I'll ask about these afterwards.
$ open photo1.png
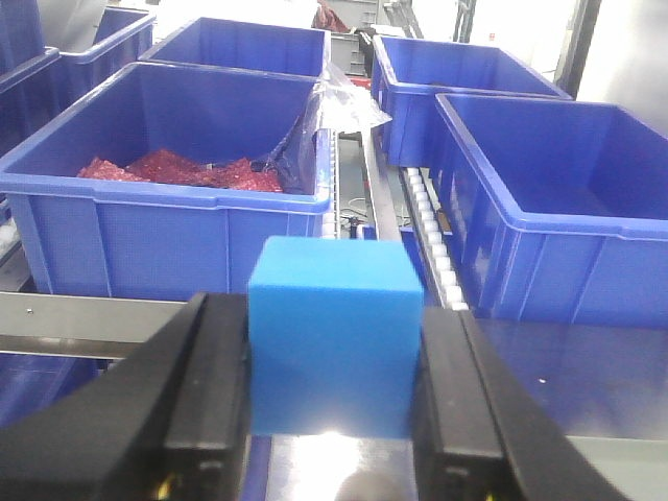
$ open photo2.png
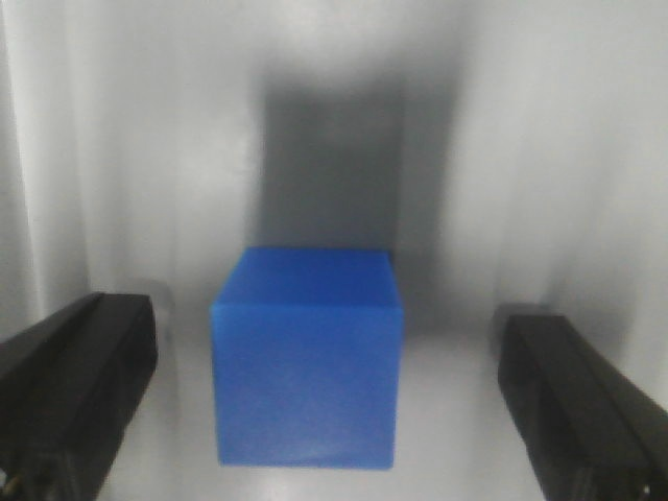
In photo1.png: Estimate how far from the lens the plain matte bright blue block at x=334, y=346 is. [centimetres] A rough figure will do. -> 10 centimetres
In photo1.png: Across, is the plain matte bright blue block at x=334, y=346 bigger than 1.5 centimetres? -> yes
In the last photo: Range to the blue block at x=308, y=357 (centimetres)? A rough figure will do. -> 9 centimetres
